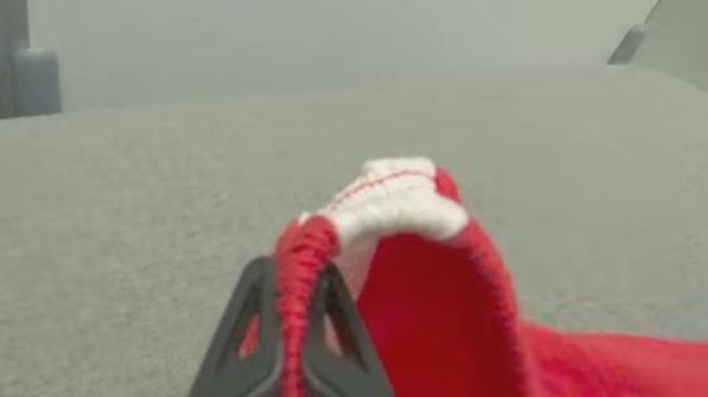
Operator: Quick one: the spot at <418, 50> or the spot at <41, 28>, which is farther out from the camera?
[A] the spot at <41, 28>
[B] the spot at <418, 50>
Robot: B
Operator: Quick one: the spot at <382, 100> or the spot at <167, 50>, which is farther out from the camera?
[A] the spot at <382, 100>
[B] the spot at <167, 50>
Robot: B
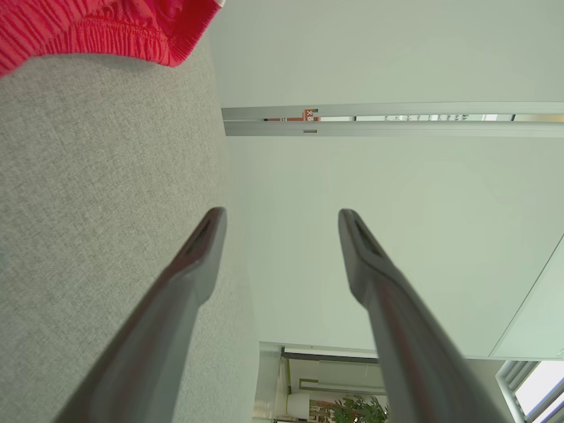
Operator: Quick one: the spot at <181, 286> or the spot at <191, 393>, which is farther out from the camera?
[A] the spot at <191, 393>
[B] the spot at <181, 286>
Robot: A
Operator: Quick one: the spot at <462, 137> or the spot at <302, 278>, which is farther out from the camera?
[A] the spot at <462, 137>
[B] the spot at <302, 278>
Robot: B
